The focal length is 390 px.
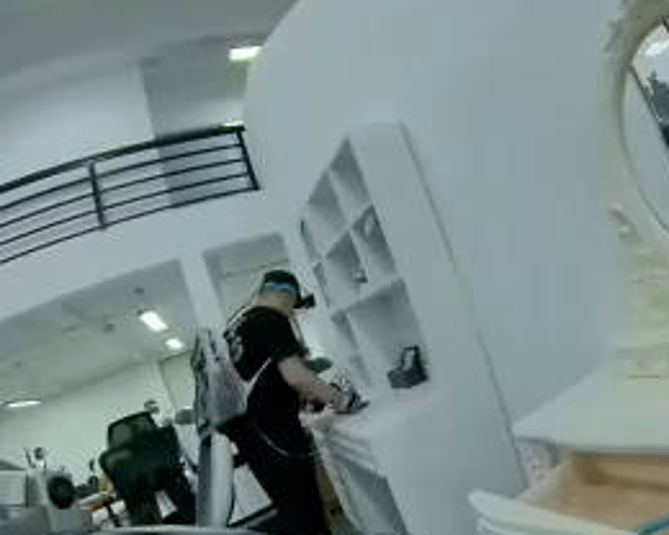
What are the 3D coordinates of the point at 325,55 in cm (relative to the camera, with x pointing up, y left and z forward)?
(120.4, 7.4, 216.2)

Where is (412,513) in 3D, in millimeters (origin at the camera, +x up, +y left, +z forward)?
(-905, -273, 1231)

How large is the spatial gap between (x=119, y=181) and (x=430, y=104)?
3.409m

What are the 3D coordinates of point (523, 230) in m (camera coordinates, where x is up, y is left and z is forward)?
(0.136, -0.598, 1.167)

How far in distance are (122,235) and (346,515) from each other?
3.078m

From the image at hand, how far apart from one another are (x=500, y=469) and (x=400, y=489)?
479 mm

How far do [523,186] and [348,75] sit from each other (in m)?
1.233

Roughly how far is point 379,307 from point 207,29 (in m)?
3.967

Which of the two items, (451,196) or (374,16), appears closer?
(451,196)

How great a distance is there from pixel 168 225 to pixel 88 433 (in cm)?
269.7

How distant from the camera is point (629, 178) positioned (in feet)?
2.611

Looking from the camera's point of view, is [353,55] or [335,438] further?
[353,55]

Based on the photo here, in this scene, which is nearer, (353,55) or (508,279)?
(508,279)

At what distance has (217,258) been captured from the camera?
12.489 ft

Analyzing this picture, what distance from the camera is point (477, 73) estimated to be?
1.203m

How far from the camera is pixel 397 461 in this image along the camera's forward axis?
1276 mm

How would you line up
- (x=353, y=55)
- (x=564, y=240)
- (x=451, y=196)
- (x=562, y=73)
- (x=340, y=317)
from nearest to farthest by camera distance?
(x=562, y=73) < (x=564, y=240) < (x=451, y=196) < (x=353, y=55) < (x=340, y=317)

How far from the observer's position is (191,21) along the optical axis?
13.222ft

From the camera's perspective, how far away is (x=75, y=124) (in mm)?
3923

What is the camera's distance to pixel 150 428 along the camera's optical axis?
7.423ft

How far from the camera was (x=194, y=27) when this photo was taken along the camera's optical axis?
4.092m

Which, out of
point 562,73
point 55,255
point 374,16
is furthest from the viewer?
point 55,255

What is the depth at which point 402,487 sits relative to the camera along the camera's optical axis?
4.104ft
